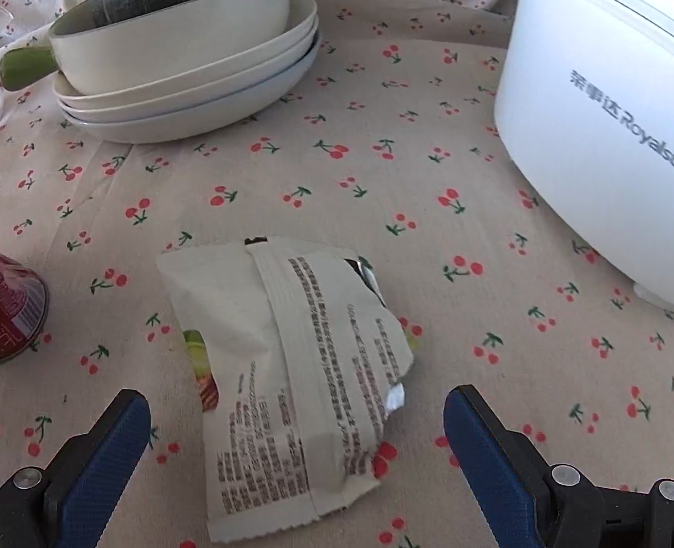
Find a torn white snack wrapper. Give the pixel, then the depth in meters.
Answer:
(294, 377), 0.112 meters

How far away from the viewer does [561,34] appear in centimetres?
13.3

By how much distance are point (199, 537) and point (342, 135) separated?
19.9cm

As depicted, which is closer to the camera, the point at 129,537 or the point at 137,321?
the point at 129,537

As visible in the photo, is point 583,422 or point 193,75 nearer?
point 583,422

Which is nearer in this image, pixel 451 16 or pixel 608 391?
pixel 608 391

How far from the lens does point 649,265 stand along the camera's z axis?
146mm

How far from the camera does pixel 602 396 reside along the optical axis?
0.135 meters

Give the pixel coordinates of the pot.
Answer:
[631,95]

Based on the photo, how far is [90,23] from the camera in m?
0.196

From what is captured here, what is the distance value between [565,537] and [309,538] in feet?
0.255

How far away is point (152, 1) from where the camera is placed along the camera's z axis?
16.0cm

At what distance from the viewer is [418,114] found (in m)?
0.233

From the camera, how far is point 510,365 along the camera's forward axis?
142 millimetres

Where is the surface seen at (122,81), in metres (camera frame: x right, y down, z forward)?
(-0.105, -0.097, 0.165)

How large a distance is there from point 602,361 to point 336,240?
0.421 ft

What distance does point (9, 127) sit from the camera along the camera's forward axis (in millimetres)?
223

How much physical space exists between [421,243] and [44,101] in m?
0.302

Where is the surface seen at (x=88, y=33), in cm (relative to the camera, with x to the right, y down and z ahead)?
(-11.8, -11.9, 14.5)
